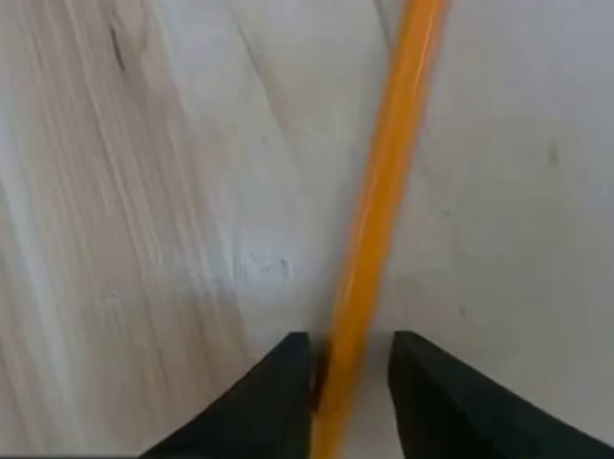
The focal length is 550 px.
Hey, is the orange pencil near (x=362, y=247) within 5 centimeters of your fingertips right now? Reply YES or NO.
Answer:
YES
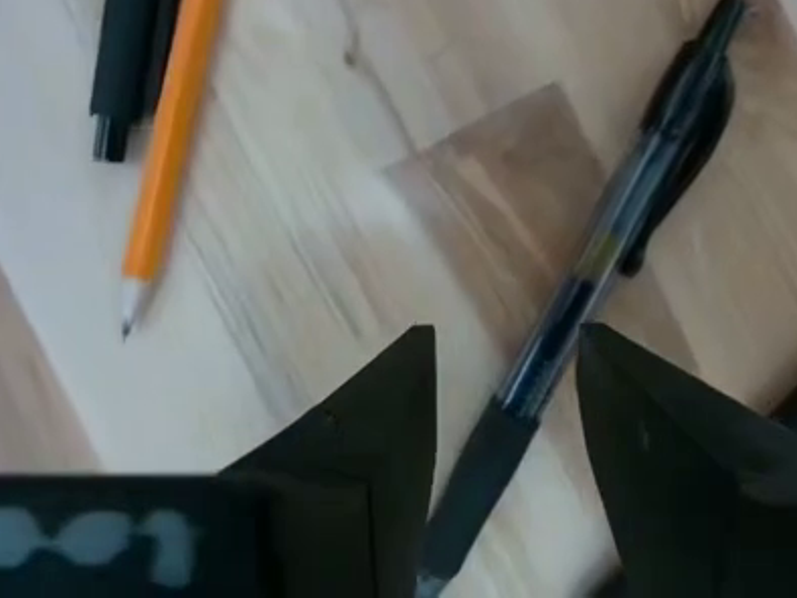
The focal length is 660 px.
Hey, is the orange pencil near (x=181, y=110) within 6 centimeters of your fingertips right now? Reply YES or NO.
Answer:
NO
